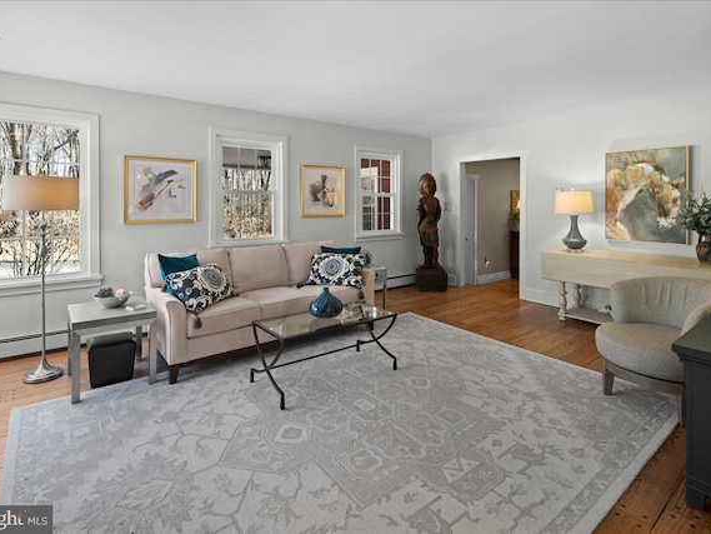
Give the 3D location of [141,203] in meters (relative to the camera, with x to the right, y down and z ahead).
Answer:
(-2.16, -0.64, 4.20)

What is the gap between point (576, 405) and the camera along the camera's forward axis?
2638mm

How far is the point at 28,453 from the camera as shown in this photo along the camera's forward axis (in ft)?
7.34

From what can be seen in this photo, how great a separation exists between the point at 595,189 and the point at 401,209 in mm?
2736

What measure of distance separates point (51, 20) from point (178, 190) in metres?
1.95

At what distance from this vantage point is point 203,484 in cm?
195

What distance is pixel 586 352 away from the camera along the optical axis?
3.67 m

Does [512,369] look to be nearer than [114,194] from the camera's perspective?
Yes

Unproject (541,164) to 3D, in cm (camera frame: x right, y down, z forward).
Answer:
(248, -136, 537)

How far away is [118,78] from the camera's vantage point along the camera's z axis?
3658 mm

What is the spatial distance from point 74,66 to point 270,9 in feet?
6.71

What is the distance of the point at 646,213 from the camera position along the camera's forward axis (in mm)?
4405

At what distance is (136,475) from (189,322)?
1330 mm

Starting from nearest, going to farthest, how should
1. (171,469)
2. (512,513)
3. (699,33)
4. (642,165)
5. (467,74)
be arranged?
(512,513), (171,469), (699,33), (467,74), (642,165)

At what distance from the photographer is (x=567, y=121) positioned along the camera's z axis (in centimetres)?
505

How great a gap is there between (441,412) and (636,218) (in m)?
3.53

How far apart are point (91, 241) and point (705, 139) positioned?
20.0 ft

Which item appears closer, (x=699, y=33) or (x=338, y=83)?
(x=699, y=33)

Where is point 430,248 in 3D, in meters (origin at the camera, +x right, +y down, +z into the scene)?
(1.16, -0.29, 6.31)

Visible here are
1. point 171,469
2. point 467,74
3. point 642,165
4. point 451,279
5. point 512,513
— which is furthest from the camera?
point 451,279

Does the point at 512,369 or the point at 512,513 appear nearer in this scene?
the point at 512,513

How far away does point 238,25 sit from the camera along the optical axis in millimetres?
2640

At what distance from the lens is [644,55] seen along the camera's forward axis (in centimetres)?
308
